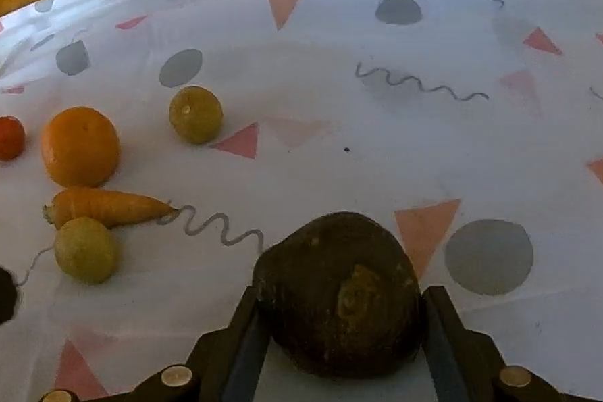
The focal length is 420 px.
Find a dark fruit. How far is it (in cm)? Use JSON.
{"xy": [336, 288], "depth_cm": 10.2}
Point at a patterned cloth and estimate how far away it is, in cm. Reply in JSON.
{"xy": [580, 133], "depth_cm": 16.9}
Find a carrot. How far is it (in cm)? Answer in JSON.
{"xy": [111, 206], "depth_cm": 15.2}
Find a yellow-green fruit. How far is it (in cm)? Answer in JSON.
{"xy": [84, 249], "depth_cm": 13.0}
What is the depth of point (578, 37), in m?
0.222
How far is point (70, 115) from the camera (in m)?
0.163
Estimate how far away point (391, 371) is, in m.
0.109
